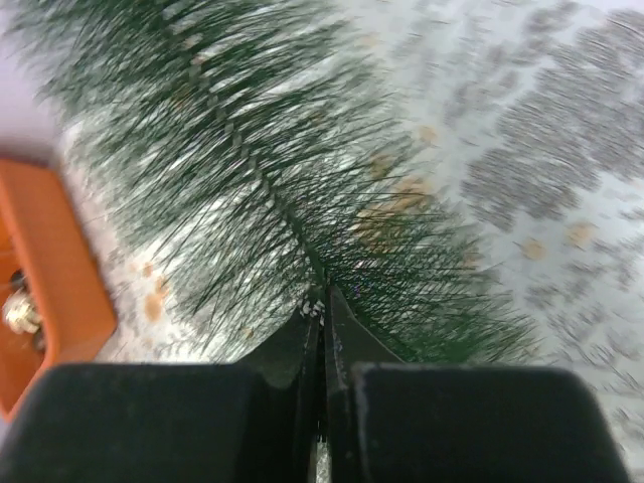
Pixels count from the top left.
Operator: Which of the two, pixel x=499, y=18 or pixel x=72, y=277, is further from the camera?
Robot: pixel x=72, y=277
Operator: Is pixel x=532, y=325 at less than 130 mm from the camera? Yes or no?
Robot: no
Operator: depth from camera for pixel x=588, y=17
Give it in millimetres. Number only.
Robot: 246
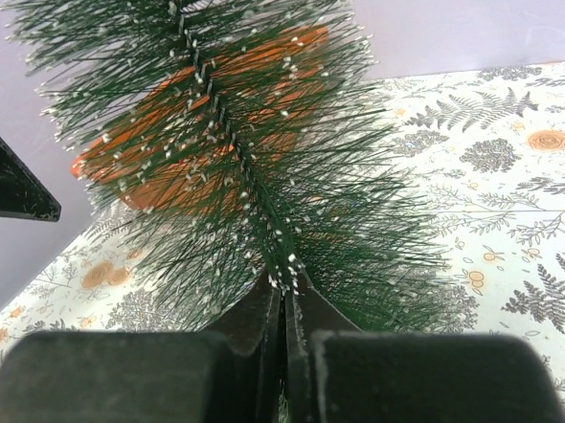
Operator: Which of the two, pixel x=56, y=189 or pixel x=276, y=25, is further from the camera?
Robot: pixel x=56, y=189
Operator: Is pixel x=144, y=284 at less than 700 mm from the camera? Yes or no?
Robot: yes
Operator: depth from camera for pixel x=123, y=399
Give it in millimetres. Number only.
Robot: 30
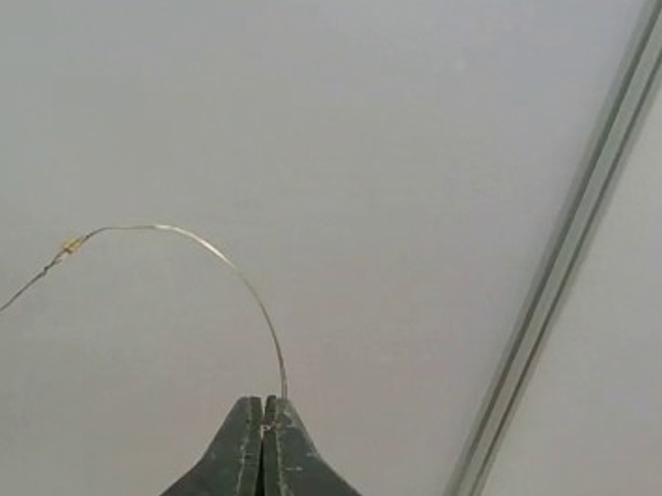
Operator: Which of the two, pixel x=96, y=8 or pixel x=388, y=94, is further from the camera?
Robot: pixel x=388, y=94
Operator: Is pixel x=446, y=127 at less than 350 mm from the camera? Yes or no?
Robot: no
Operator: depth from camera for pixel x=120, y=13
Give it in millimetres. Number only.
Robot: 523
